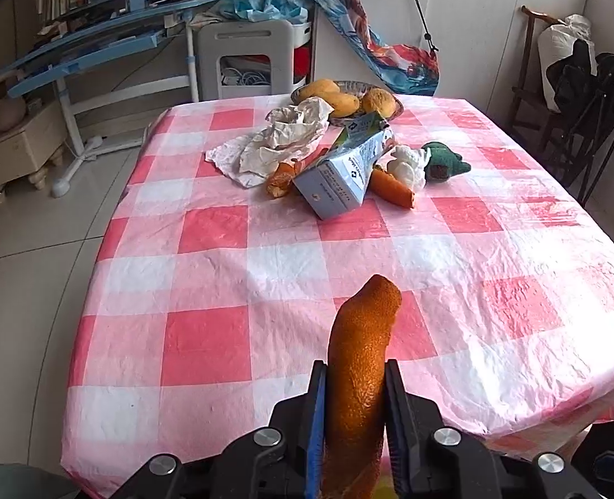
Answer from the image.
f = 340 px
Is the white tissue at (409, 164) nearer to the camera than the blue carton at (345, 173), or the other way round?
blue carton
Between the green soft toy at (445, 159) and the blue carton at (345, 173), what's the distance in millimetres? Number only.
132
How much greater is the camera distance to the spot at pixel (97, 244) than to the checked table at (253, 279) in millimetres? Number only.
670
